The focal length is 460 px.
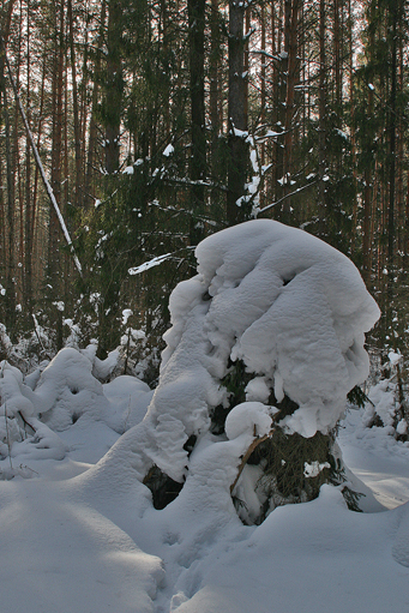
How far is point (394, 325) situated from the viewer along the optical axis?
8072 mm

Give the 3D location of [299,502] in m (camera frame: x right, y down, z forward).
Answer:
(0.65, 1.35, 3.16)

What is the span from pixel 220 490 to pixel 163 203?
5056 mm

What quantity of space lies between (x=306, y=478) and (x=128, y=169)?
508cm

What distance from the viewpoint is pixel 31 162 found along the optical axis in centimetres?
2186

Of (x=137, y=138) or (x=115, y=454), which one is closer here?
(x=115, y=454)

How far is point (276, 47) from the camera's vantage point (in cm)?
1729

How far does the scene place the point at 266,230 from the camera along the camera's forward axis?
142 inches

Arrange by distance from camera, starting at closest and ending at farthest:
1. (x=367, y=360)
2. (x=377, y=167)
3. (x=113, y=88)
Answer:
(x=367, y=360) → (x=113, y=88) → (x=377, y=167)

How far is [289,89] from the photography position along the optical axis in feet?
29.7

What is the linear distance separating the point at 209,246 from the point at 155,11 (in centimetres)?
546

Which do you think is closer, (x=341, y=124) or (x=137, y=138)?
(x=137, y=138)

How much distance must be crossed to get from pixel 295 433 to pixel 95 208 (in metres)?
5.36

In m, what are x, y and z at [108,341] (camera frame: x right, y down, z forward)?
(-1.73, 0.63, 8.29)

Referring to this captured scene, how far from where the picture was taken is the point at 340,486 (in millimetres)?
3268

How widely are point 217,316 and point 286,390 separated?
725mm

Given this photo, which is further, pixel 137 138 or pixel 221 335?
pixel 137 138

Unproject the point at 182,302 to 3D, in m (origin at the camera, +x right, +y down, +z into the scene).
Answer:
(-0.17, -0.03, 3.70)

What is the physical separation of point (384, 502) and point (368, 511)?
0.41 m

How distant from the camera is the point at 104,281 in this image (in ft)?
22.8

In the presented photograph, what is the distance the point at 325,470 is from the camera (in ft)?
10.8

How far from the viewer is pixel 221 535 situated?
2.70 metres

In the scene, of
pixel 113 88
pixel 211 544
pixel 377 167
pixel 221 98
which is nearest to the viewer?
pixel 211 544
